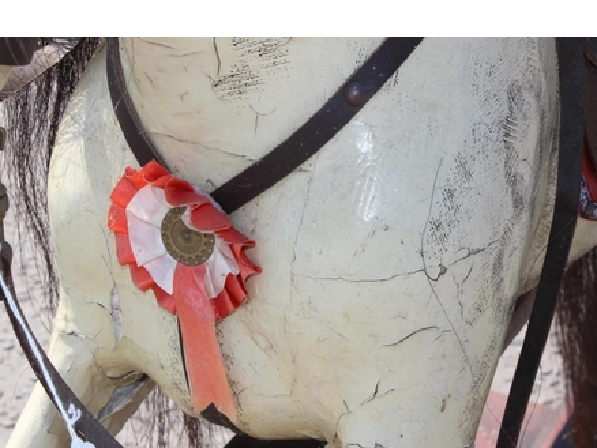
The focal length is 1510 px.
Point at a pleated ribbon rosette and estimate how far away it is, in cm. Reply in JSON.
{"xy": [184, 267], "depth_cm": 66.8}
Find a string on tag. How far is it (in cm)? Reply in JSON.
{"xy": [19, 319], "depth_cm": 70.9}
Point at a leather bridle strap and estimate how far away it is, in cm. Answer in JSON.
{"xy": [554, 255], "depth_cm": 68.2}
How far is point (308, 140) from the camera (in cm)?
63.9
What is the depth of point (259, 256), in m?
0.66
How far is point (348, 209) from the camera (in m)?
0.64
